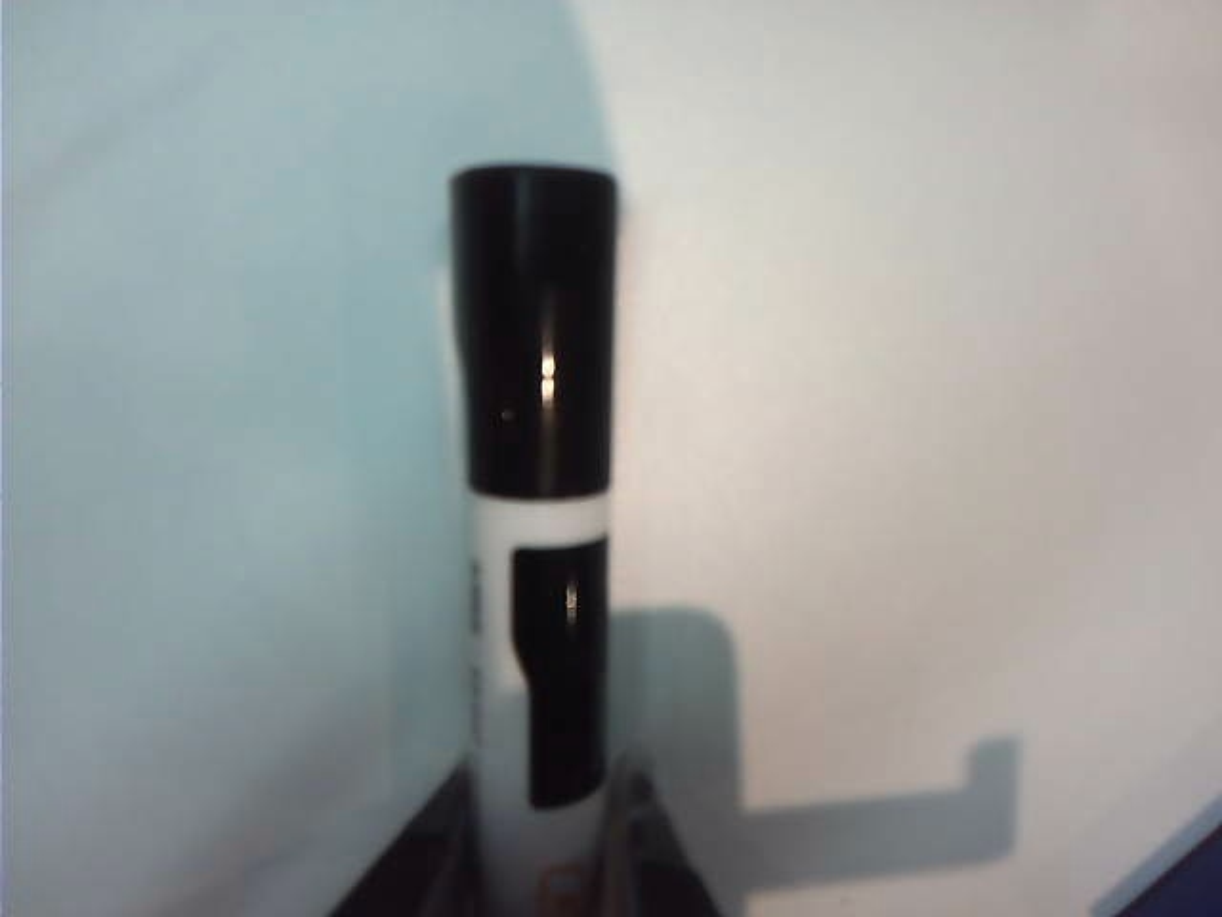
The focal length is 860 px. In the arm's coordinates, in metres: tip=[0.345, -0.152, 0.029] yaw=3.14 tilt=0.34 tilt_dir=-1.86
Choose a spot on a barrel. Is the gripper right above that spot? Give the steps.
Barrel: pixel (537, 574)
Spot straight below the gripper: (542, 808)
Offset right in the picture ≈ 0.000 m
Offset up in the picture ≈ 0.029 m
Picture right, in the arm's axes = (cos(yaw), sin(yaw)) = (cos(3.14), sin(3.14)) = (-1.000, 0.002)
Picture up, in the arm's axes = (-sin(yaw), cos(yaw)) = (-0.002, -1.000)
Move = offset right · picture right + offset up · picture up = 0.000 · (-1.000, 0.002) + 0.029 · (-0.002, -1.000) = (0.000, -0.029) m
Target = tip + move = (0.345, -0.152) + (0.000, -0.029) = (0.345, -0.181) m
Length of the move = √(0.000² + (-0.029)²) = 0.029 m
Lined up (within 0.02 m)? 0.029 ≥ 0.02, so no
